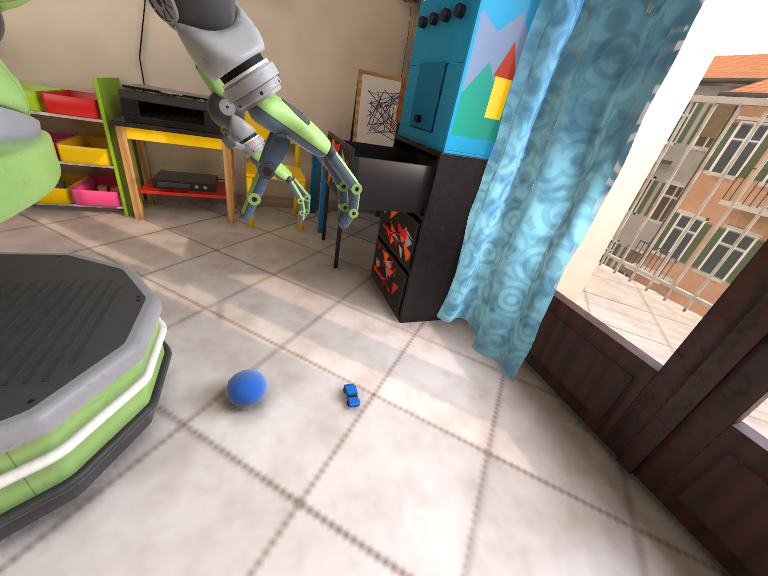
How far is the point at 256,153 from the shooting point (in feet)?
2.50

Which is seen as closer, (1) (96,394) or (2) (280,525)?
(1) (96,394)

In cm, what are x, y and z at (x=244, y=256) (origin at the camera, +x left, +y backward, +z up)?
(64.4, -147.7, 14.5)

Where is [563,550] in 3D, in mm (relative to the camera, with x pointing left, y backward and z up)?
(-366, -653, -536)

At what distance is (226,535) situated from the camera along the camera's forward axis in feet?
1.90

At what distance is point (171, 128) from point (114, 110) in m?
0.30

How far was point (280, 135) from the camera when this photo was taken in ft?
1.26

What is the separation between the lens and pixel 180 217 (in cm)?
172.5

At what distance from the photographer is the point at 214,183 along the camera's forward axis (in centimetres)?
169.6

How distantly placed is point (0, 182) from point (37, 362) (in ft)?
0.92

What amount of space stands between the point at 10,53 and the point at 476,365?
2379mm

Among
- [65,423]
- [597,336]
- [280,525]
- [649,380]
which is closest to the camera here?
[65,423]

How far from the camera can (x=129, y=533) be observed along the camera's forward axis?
1.835 feet

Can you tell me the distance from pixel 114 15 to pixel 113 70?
22.4cm

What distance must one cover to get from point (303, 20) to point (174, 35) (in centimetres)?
63.2

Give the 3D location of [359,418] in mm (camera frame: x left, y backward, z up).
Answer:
(64, -839, -342)

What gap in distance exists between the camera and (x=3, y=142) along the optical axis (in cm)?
52.7

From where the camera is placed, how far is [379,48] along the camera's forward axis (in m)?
1.85

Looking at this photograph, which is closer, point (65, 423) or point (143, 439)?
point (65, 423)

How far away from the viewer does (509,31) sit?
2.691ft

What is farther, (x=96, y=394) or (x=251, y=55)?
(x=96, y=394)

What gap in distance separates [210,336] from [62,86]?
156.6cm

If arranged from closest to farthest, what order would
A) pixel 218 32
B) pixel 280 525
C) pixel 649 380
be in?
1. pixel 218 32
2. pixel 280 525
3. pixel 649 380
